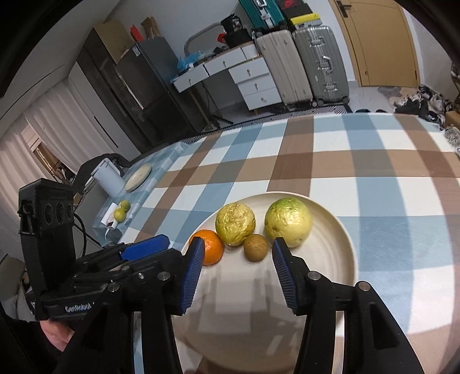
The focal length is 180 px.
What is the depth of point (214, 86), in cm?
193.9
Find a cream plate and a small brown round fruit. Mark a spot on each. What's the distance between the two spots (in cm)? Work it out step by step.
Cream plate: at (141, 174), depth ≈ 85.2 cm
Small brown round fruit: at (256, 246), depth ≈ 17.8 cm
Difference in the image plane ≈ 57.6 cm
Depth difference = 85.2 − 17.8 = 67.4 cm
Total distance = √(difference in the image plane² + depth difference²) = √(57.6² + 67.4²) = 88.7 cm
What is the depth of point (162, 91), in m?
1.66
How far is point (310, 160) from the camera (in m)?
0.27
